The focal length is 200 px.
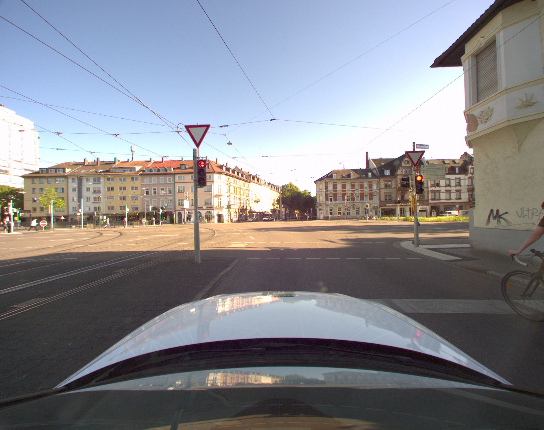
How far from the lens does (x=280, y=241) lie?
36.1ft

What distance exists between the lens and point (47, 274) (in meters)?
5.26

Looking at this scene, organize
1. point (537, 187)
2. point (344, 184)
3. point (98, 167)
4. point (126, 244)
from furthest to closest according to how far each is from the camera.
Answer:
point (98, 167) → point (344, 184) → point (126, 244) → point (537, 187)

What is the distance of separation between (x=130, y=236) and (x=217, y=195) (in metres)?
43.0

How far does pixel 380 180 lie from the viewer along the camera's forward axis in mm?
57186

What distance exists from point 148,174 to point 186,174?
10.5 meters

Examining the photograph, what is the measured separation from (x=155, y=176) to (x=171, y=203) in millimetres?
8913

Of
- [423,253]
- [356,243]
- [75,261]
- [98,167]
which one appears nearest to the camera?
[75,261]

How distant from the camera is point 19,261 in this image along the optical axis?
713 cm

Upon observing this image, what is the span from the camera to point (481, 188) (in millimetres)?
7311

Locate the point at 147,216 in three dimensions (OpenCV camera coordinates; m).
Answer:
(-37.53, 0.78, 59.40)

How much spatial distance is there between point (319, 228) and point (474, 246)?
13511mm

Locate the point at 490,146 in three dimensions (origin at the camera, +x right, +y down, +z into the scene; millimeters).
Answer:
(7181, -2228, 6808)

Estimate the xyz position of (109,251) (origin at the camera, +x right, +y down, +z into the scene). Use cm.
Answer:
(-717, 162, 879)

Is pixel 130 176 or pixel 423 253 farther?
pixel 130 176

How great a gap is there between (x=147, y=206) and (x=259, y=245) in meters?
60.8

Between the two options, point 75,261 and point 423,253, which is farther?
point 423,253

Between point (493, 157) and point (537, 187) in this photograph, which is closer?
point (537, 187)

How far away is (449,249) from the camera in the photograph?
7.92 meters

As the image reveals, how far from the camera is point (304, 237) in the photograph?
12912 millimetres

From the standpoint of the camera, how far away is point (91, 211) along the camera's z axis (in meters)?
58.5

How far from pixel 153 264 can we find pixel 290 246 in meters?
5.61

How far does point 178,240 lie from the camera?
496 inches
